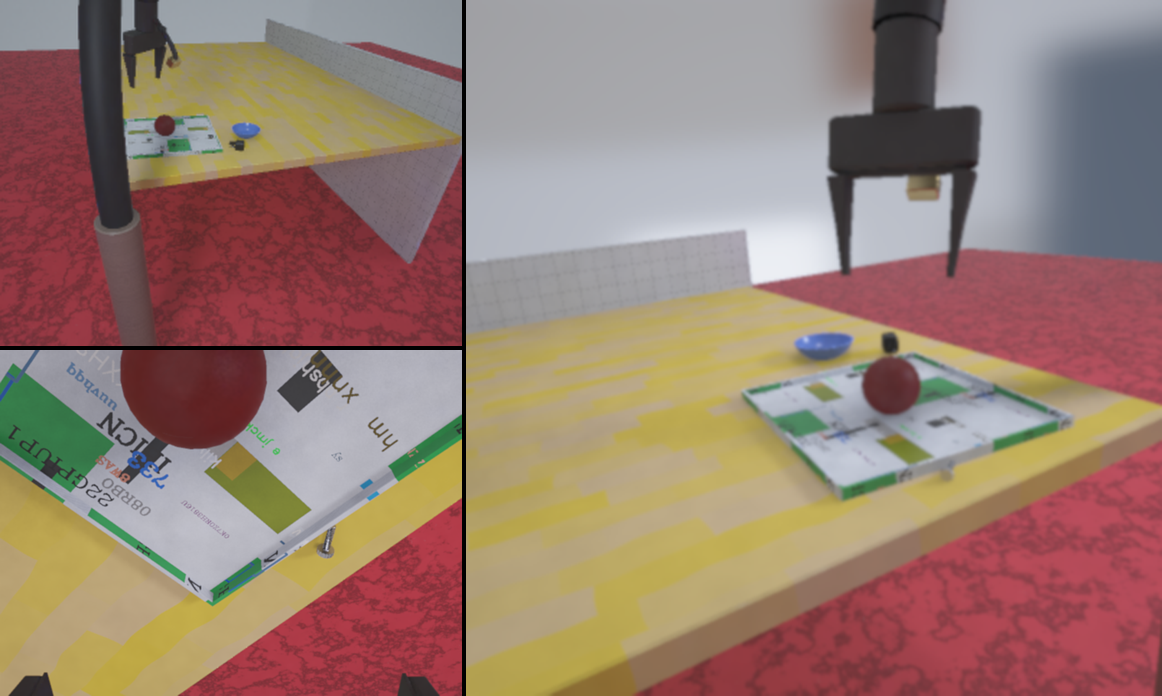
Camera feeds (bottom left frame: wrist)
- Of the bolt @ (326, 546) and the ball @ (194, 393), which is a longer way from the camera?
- the bolt
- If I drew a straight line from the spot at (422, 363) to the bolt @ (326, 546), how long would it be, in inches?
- around 4.9in
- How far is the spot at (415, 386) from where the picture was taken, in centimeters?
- around 23.0cm
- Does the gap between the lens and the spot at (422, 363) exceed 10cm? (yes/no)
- yes
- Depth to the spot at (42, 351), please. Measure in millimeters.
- around 229mm
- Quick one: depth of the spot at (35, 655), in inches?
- around 15.8in
